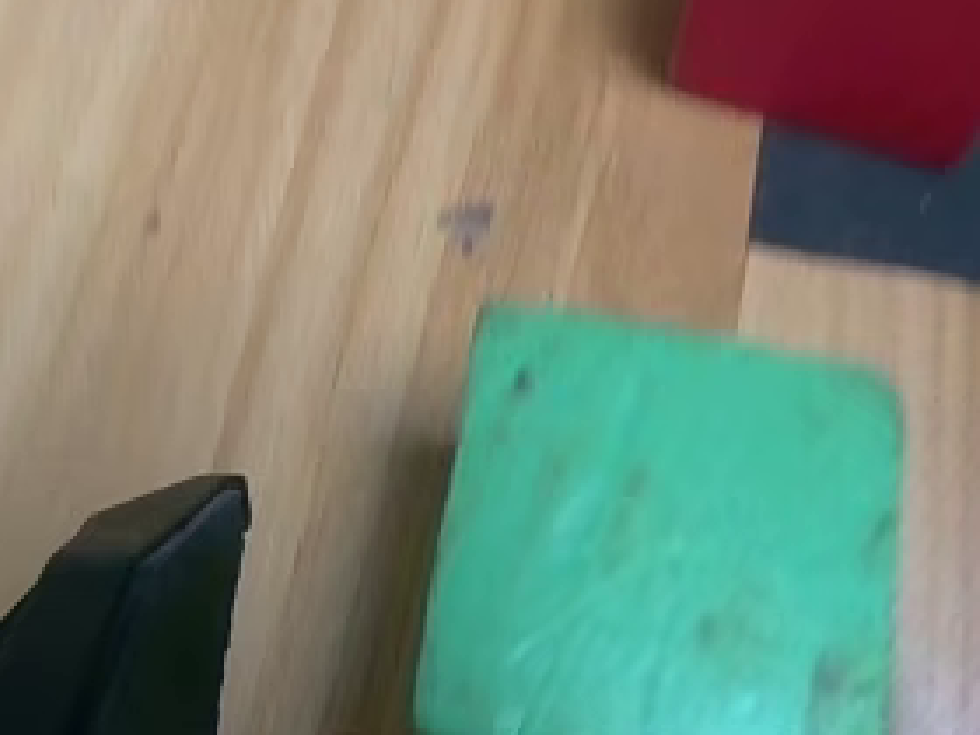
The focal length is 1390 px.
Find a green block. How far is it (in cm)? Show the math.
Location: (659, 547)
Edge pixels: (442, 518), (898, 592)
Apparent span = √((898 − 442)² + (592 − 518)²) = 462 px
True span ≈ 4.2 cm
Depth = focal length × true span / apparent span = 1390 × 4.2 / 462 = 12.6 cm
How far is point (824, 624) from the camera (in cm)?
12.5
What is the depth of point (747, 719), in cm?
12.2
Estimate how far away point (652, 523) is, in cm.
12.8
